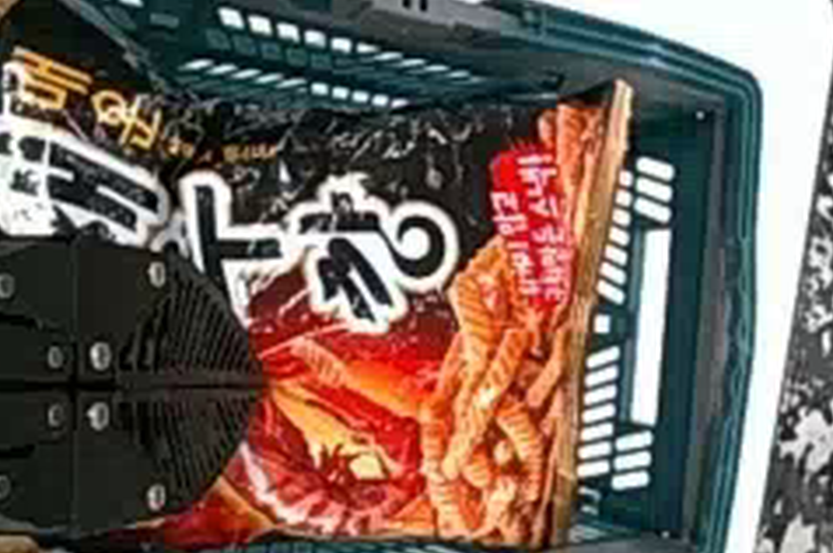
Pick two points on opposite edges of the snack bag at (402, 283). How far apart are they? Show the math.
True span ≈ 15.2 cm
Opposite edges: (400, 532), (404, 112)
Apparent span = √((404 - 400)² + (532 - 112)²) = 420 px
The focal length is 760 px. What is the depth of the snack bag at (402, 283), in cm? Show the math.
Depth = focal length × true span / apparent span = 760 × 15.2 / 420 = 27.5 cm
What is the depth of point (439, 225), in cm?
27.2
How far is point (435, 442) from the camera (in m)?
0.274
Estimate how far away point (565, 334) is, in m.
0.284
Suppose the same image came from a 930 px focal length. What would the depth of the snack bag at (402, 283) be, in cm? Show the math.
Depth = focal length × true span / apparent span = 930 × 15.2 / 420 = 33.7 cm
